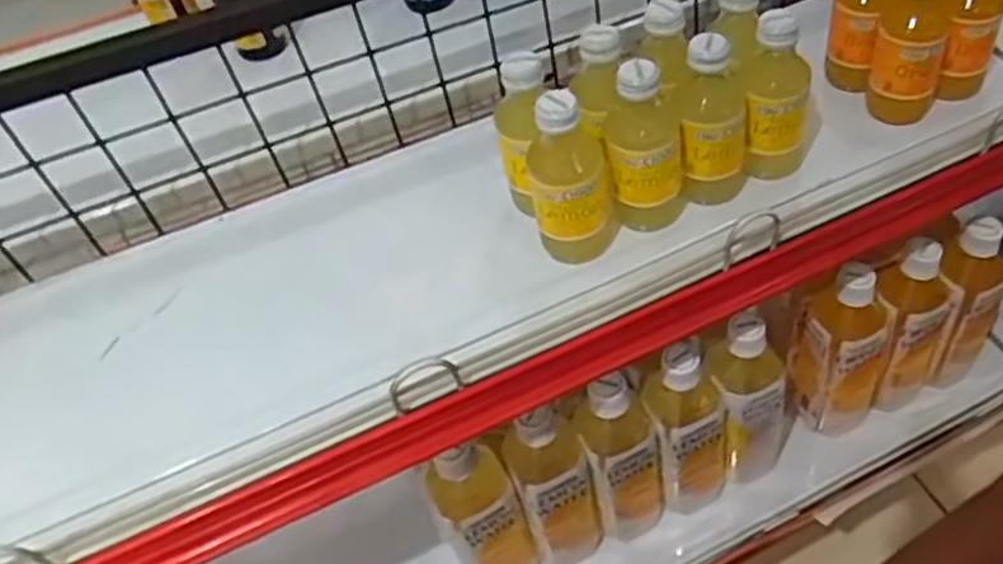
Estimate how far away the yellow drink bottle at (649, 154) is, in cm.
57.4
